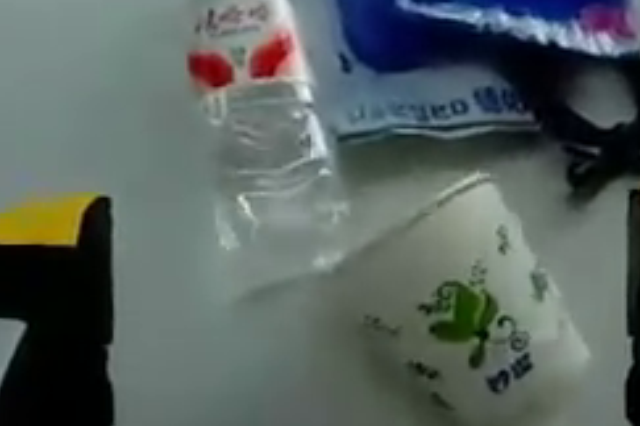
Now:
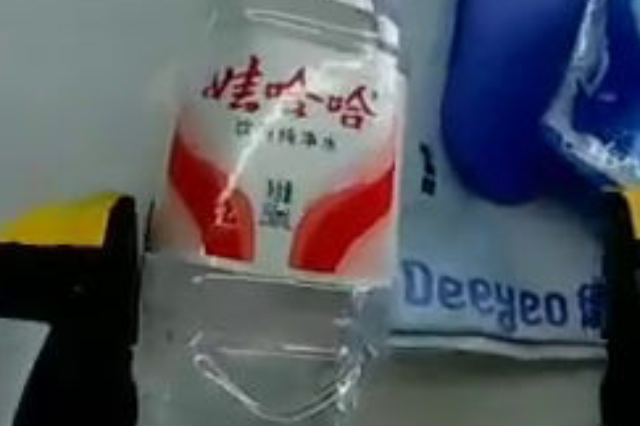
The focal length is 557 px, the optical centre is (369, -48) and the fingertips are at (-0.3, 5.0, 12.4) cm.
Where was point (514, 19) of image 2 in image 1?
out of view
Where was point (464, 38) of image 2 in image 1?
out of view
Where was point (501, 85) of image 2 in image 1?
[373, 4]
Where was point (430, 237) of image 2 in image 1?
[357, 93]
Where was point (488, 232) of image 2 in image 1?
[398, 84]
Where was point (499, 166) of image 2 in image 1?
[388, 46]
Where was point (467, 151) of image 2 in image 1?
[367, 47]
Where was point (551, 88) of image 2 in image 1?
out of view
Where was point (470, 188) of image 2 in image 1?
[377, 66]
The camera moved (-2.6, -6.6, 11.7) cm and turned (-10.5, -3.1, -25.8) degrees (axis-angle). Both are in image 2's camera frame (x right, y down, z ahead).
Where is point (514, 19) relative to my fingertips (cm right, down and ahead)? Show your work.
In image 1: out of view, so can't triangulate
Depth by eye ≈ 18.7 cm
Right of the camera = (x - centre x) * depth / focal length = (514 - 369) * 18.7 / 557 = 4.9 cm
Down from the camera = (y - centre y) * depth / focal length = (19 - (-48)) * 18.7 / 557 = 2.2 cm
From the fingertips = (right, down, depth) - fingertips = (4.9, 2.2, 18.7) - (-0.3, 5.0, 12.4) = (5.2, -2.8, 6.3) cm
Is that point where the fingertips would close? no
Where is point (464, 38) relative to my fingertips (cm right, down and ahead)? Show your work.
In image 1: out of view, so can't triangulate
Depth by eye ≈ 18.3 cm
Right of the camera = (x - centre x) * depth / focal length = (464 - 369) * 18.3 / 557 = 3.1 cm
Down from the camera = (y - centre y) * depth / focal length = (38 - (-48)) * 18.3 / 557 = 2.8 cm
From the fingertips = (right, down, depth) - fingertips = (3.1, 2.8, 18.3) - (-0.3, 5.0, 12.4) = (3.4, -2.2, 5.9) cm
Is that point where the fingertips would close? no
